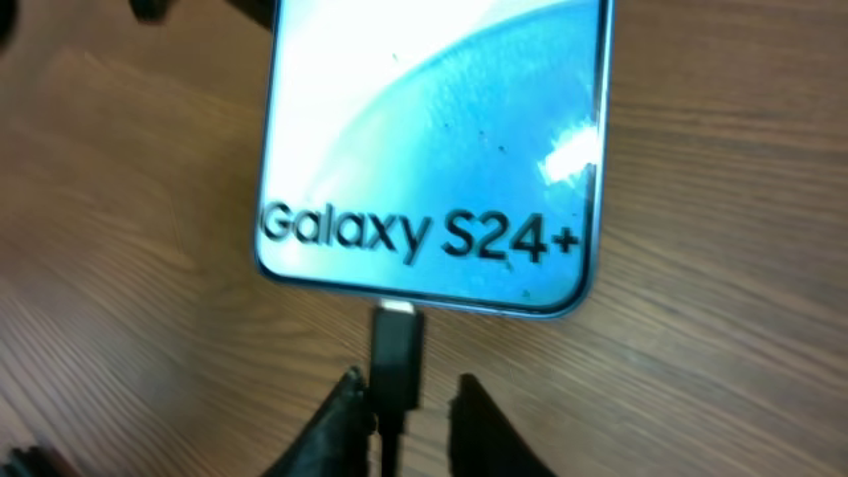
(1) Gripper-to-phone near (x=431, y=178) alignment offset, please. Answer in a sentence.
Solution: It needs 2 mm right and 46 mm up.
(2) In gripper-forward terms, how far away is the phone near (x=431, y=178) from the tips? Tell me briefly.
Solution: Roughly 13 mm ahead of the tips.
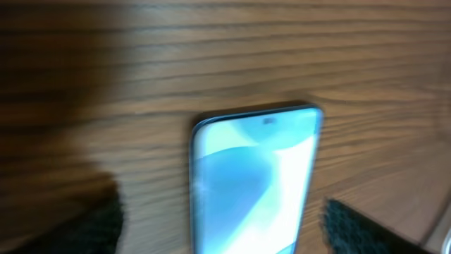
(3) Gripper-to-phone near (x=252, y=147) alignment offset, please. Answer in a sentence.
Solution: It needs 13 mm right and 15 mm up.
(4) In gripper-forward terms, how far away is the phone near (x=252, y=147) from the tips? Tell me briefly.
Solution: Roughly 24 mm ahead of the tips.
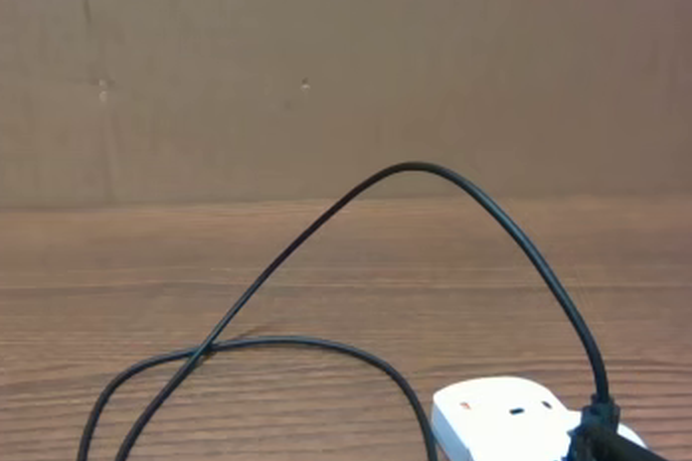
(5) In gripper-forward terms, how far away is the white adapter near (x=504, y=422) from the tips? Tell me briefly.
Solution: Roughly 176 mm ahead of the tips.
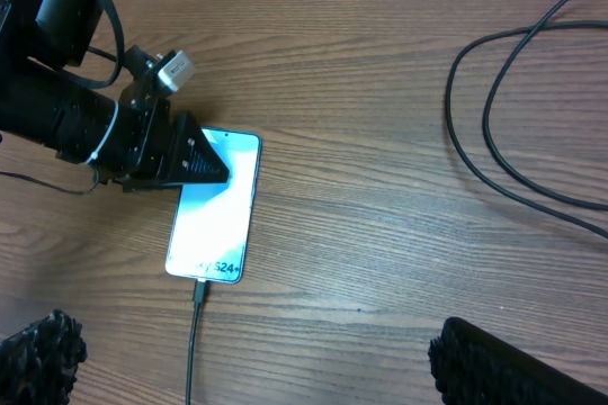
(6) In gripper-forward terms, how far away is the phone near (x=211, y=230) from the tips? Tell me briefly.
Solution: Roughly 254 mm ahead of the tips.
